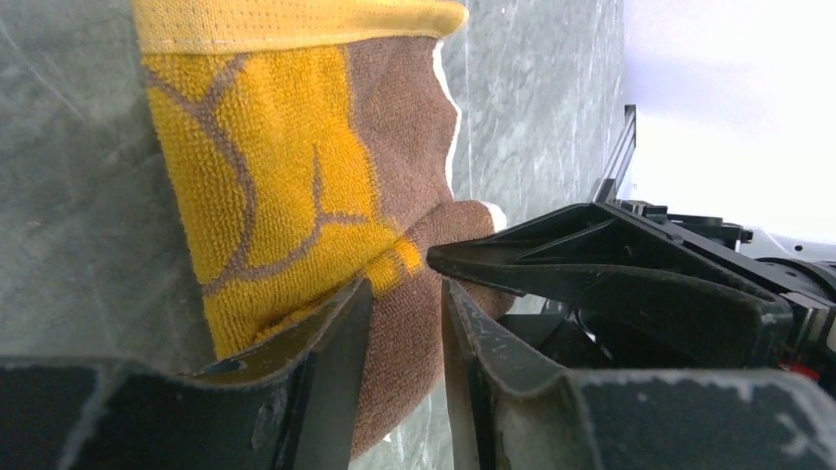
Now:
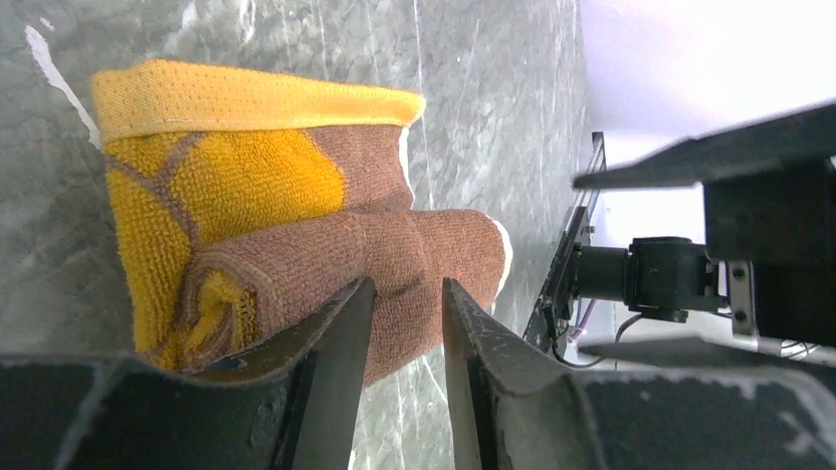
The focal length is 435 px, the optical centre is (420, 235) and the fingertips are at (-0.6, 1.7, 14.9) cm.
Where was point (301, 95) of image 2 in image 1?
[351, 9]
